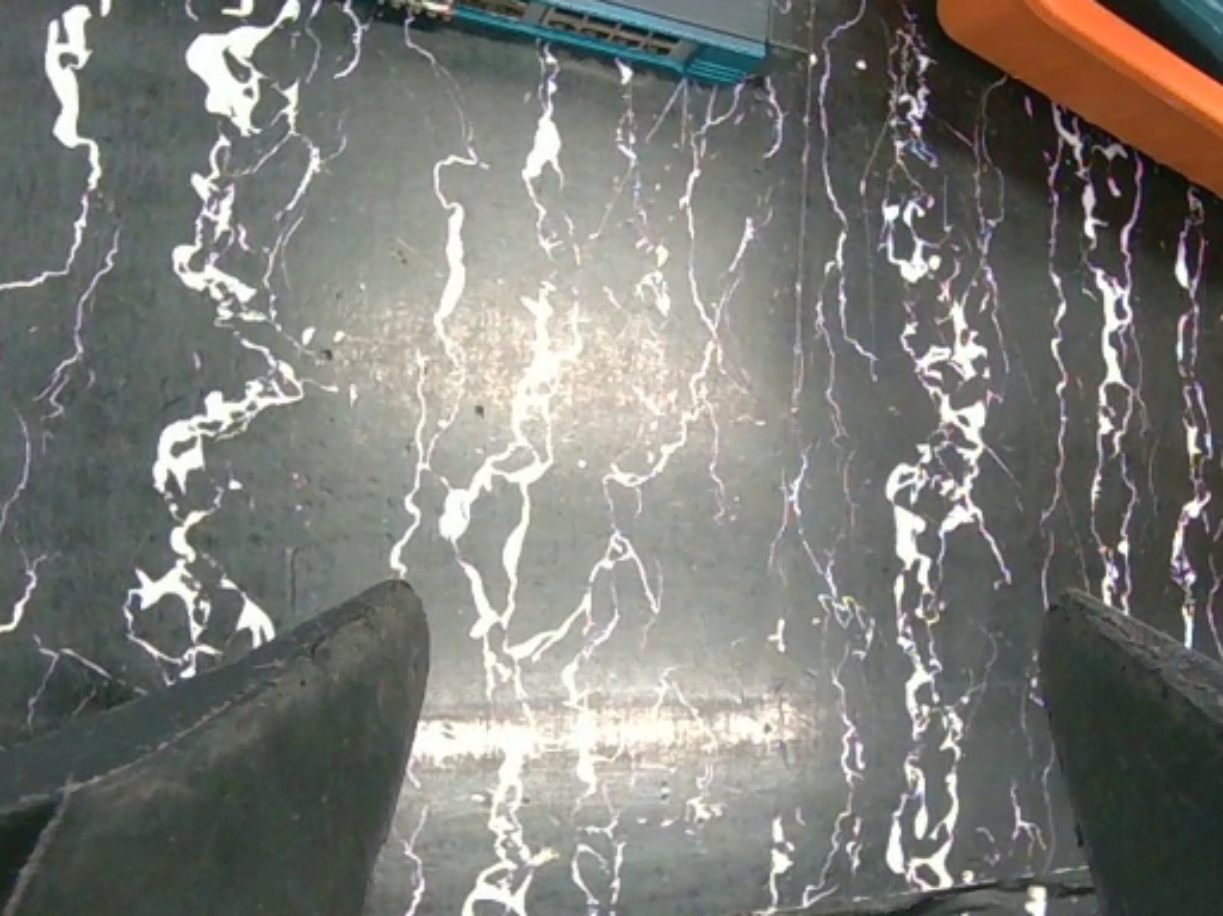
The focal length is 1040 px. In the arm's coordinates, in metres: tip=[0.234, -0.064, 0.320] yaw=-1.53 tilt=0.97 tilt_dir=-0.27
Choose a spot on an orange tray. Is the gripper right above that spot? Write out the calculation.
Orange tray: pixel (1021, 17)
Going straight down, the gripper lands at: (435, 532)
Offset right in the picture ~ 0.240 m
Offset up in the picture ~ 0.231 m
Picture right, in the arm's axes = (cos(yaw), sin(yaw)) = (cos(-1.53), sin(-1.53)) = (0.041, -0.999)
Picture up, in the arm's axes = (-sin(yaw), cos(yaw)) = (0.999, 0.041)
Move = offset right * picture right + offset up * picture up = 0.240 * (0.041, -0.999) + 0.231 * (0.999, 0.041) = (0.241, -0.230) m
Target = tip + move = (0.234, -0.064) + (0.241, -0.230) = (0.475, -0.294) m
Length of the move = sqrt(0.241**2 + (-0.230)**2) = 0.333 m
Lined up (within 0.02 m)? 0.333 >= 0.02, so no
